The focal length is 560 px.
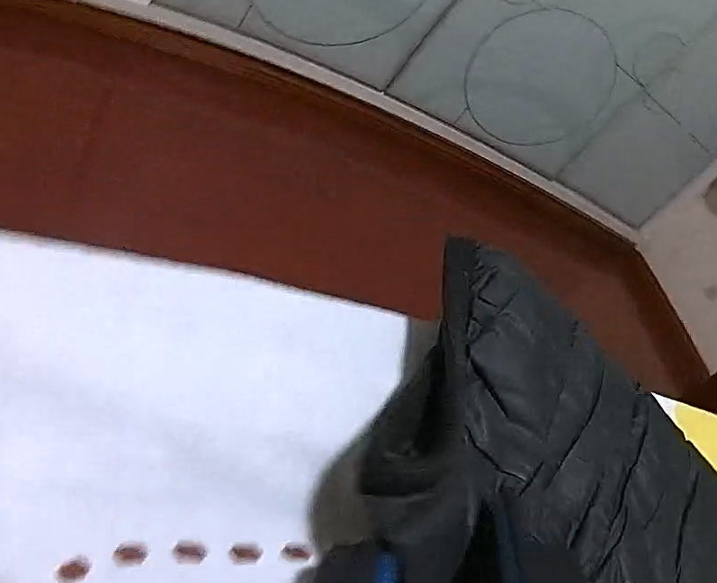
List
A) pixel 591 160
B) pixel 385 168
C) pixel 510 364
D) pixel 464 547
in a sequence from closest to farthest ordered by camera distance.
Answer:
1. pixel 464 547
2. pixel 510 364
3. pixel 385 168
4. pixel 591 160

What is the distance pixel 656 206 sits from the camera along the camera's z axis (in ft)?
6.548

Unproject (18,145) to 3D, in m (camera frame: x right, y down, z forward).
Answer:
(-0.682, -0.309, 0.930)

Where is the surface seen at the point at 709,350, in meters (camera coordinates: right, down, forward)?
(1.283, 0.186, 1.748)

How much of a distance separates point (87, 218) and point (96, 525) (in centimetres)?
96.6

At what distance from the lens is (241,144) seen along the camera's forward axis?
1.287 meters

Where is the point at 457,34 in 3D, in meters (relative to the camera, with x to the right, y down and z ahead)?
(0.240, -0.704, 1.382)

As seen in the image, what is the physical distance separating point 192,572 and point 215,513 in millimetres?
14

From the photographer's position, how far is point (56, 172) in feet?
3.109

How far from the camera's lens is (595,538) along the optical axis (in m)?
0.146

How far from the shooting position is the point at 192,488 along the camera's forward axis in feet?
0.349

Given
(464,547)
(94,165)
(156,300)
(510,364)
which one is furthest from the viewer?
(94,165)

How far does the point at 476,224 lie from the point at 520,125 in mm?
365

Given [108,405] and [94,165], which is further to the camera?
[94,165]

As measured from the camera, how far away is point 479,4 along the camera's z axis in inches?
51.56

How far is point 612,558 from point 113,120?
124.4cm

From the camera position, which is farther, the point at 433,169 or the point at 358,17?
the point at 433,169

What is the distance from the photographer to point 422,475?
0.367ft

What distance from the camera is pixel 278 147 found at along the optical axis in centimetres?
135.2

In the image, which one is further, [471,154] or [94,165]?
[471,154]

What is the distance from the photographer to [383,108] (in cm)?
157.6

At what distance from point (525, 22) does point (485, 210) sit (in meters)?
0.614

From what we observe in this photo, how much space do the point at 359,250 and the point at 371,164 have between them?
37.6cm
